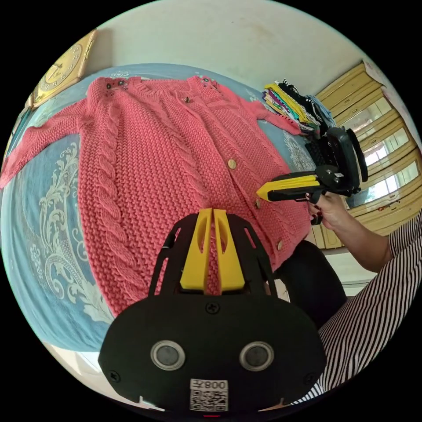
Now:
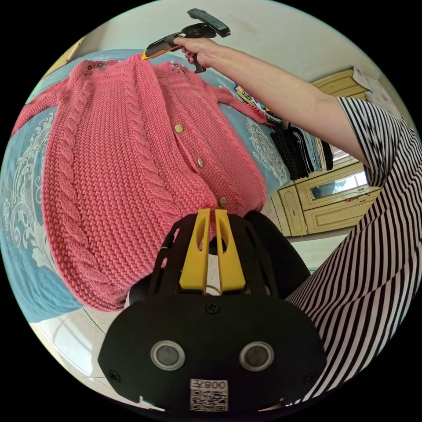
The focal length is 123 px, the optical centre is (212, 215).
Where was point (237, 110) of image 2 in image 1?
[273, 125]
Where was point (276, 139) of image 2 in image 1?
[312, 150]
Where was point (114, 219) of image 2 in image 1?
hidden
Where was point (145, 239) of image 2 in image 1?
hidden
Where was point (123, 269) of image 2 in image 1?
hidden
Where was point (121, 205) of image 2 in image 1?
hidden
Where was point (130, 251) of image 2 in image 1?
hidden
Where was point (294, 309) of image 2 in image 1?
on the gripper
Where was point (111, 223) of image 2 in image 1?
hidden
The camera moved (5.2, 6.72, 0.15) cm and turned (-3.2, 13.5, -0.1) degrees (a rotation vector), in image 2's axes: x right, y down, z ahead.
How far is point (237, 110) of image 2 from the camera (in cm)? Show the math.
Same point in image 1: (273, 125)
Lens distortion: too large to triangulate
Depth ≈ 44.8 cm
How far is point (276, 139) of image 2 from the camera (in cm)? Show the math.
Same point in image 1: (312, 150)
Lens distortion: too large to triangulate
Depth ≈ 66.6 cm
